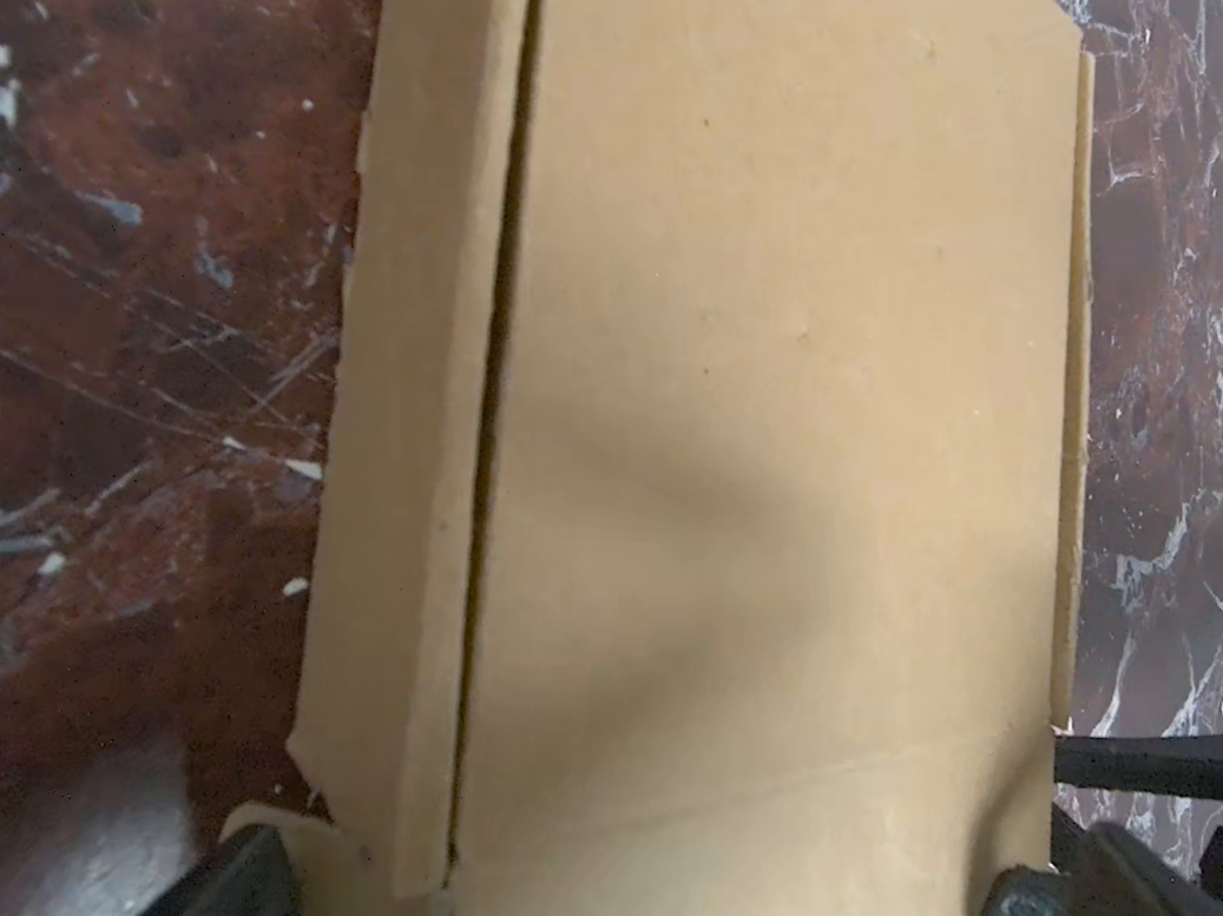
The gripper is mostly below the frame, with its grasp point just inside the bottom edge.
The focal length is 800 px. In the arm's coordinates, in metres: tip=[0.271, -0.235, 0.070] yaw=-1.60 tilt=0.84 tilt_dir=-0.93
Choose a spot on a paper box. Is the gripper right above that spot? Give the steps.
Paper box: at (777, 328)
Where the gripper would land: (610, 837)
Gap right in the image ≈ 0.031 m
Gap up in the image ≈ 0.064 m
Image right, in the arm's axes = (cos(yaw), sin(yaw)) = (cos(-1.60), sin(-1.60)) = (-0.029, -1.000)
Image up, in the arm's axes = (-sin(yaw), cos(yaw)) = (1.000, -0.029)
Move = gap right × image right + gap up × image up = 0.031 × (-0.029, -1.000) + 0.064 × (1.000, -0.029) = (0.063, -0.033) m
Goal = tip + move = (0.271, -0.235) + (0.063, -0.033) = (0.334, -0.268) m
Length of the move = √(0.063² + (-0.033)²) = 0.071 m
Lined up (within 0.02 m)? 0.071 ≥ 0.02, so no
